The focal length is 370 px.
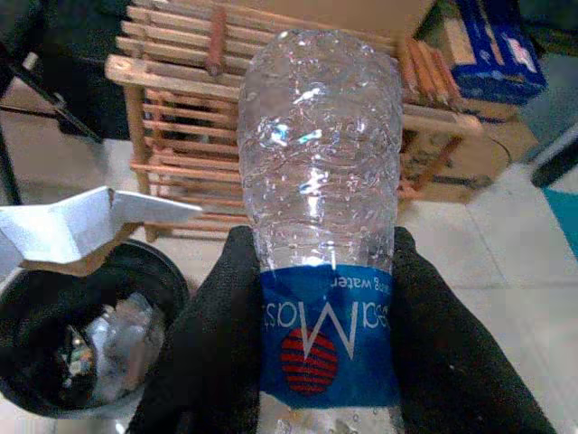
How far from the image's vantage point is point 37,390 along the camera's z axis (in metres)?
0.522

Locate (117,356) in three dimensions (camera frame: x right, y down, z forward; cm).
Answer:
(-30.0, 25.0, 63.9)

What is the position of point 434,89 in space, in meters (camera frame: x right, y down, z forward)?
(0.255, -0.216, 0.625)

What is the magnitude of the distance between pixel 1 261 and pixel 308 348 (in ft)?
0.970

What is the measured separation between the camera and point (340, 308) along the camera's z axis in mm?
67

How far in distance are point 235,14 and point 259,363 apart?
2.318ft

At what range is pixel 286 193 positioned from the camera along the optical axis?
0.257 ft

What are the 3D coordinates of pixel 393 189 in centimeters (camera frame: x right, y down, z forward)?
(2.5, -0.6, 8.7)

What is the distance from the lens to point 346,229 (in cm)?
7.4

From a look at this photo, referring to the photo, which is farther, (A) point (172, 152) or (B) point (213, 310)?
(A) point (172, 152)

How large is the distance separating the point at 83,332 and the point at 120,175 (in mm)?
412

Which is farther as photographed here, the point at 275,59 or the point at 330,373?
the point at 275,59

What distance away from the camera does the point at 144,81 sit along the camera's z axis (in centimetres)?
49.8

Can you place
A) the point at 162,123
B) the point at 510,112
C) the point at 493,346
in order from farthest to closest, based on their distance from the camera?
the point at 510,112, the point at 162,123, the point at 493,346

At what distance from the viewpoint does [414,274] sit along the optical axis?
74 mm

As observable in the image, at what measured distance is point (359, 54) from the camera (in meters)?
0.090

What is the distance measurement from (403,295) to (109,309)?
761mm

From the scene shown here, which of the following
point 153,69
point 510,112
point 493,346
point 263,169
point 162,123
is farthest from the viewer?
point 510,112

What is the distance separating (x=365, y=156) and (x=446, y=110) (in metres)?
0.634

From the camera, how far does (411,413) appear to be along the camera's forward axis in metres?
0.063

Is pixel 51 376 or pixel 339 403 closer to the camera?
pixel 339 403

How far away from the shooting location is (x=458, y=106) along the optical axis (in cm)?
63.6
